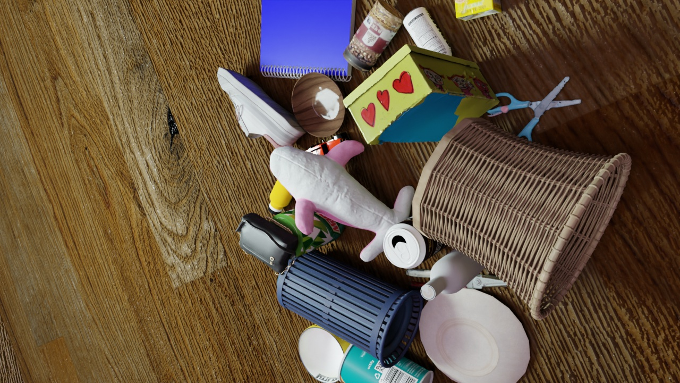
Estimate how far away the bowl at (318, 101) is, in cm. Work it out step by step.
Edges: (318, 72), (318, 137)
Physical span across the line of sight: about 11.9 cm
Span in the image = 137 - 72 = 65 px
Focal length: about 490 px
Distance from the camera = focal length * physical span / span in the image = 490 * 11.9 / 65 = 89.7 cm
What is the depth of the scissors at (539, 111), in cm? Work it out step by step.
Edges: (486, 112), (581, 101)
Physical span across the line of sight: about 13.9 cm
Span in the image = sqrt((581 - 486)^2 + (112 - 101)^2) = 96 px
Distance from the camera = focal length * physical span / span in the image = 490 * 13.9 / 96 = 70.9 cm
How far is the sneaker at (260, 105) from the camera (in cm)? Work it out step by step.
Edges: (217, 70), (297, 139)
Physical span across the line of sight: about 21.1 cm
Span in the image = sqrt((297 - 217)^2 + (139 - 70)^2) = 106 px
Distance from the camera = focal length * physical span / span in the image = 490 * 21.1 / 106 = 97.5 cm
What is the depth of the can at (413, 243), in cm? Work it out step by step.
Edges: (390, 227), (428, 258)
Physical span across the line of sight: about 8.0 cm
Span in the image = sqrt((428 - 390)^2 + (258 - 227)^2) = 49 px
Distance from the camera = focal length * physical span / span in the image = 490 * 8.0 / 49 = 80.0 cm
